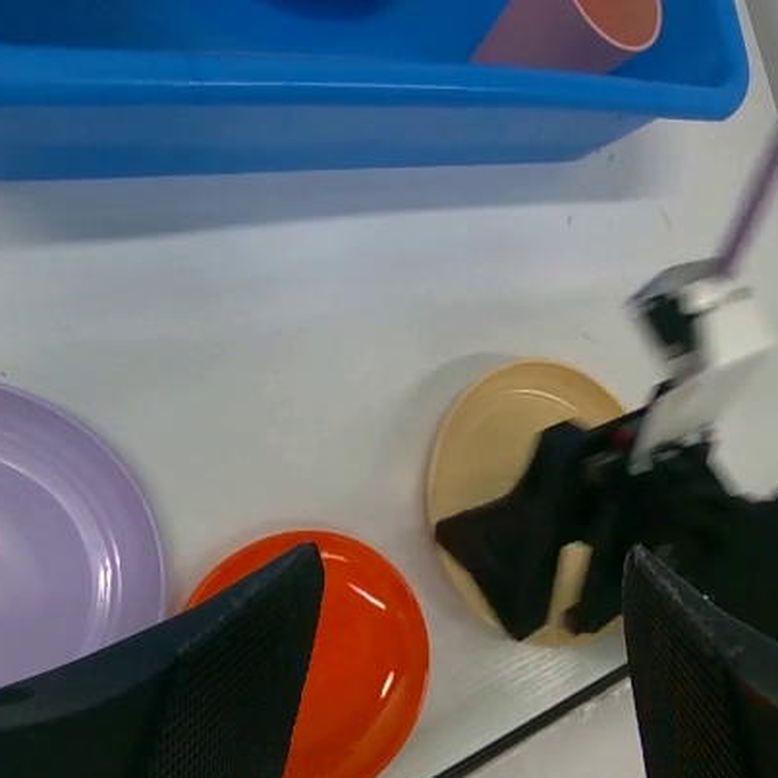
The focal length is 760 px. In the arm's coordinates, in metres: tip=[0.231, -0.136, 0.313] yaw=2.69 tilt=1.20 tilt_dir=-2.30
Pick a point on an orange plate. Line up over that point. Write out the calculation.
Orange plate: at (367, 684)
Spot straight below the gripper: (156, 607)
Error right in the picture ≈ 0.119 m
Error up in the picture ≈ -0.040 m
Picture right, in the arm's axes = (cos(yaw), sin(yaw)) = (cos(2.69), sin(2.69)) = (-0.900, 0.436)
Picture up, in the arm's axes = (-sin(yaw), cos(yaw)) = (-0.436, -0.900)
Move = error right × picture right + error up × picture up = 0.119 × (-0.900, 0.436) + (-0.040) × (-0.436, -0.900) = (-0.090, 0.088) m
Target = tip + move = (0.231, -0.136) + (-0.090, 0.088) = (0.141, -0.048) m
Length of the move = √((-0.090)² + 0.088²) = 0.126 m
Lined up before the move (within 0.02 m)? 0.126 ≥ 0.02, so no
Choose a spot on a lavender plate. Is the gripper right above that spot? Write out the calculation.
Lavender plate: at (20, 539)
Spot straight below the gripper: (156, 607)
Error right in the picture ≈ -0.064 m
Error up in the picture ≈ 0.030 m
Picture right, in the arm's axes = (cos(yaw), sin(yaw)) = (cos(2.69), sin(2.69)) = (-0.900, 0.436)
Picture up, in the arm's axes = (-sin(yaw), cos(yaw)) = (-0.436, -0.900)
Move = error right × picture right + error up × picture up = -0.064 × (-0.900, 0.436) + 0.030 × (-0.436, -0.900) = (0.045, -0.055) m
Target = tip + move = (0.231, -0.136) + (0.045, -0.055) = (0.276, -0.191) m
Length of the move = √(0.045² + (-0.055)²) = 0.071 m
Lined up (within 0.02 m)? 0.071 ≥ 0.02, so no
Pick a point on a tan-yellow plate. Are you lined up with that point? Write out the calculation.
Tan-yellow plate: at (491, 425)
Spot straight below the gripper: (156, 607)
Error right in the picture ≈ 0.205 m
Error up in the picture ≈ 0.133 m
Picture right, in the arm's axes = (cos(yaw), sin(yaw)) = (cos(2.69), sin(2.69)) = (-0.900, 0.436)
Picture up, in the arm's axes = (-sin(yaw), cos(yaw)) = (-0.436, -0.900)
Move = error right × picture right + error up × picture up = 0.205 × (-0.900, 0.436) + 0.133 × (-0.436, -0.900) = (-0.242, -0.030) m
Target = tip + move = (0.231, -0.136) + (-0.242, -0.030) = (-0.011, -0.166) m
Length of the move = √((-0.242)² + (-0.030)²) = 0.244 m
Lined up (within 0.02 m)? 0.244 ≥ 0.02, so no
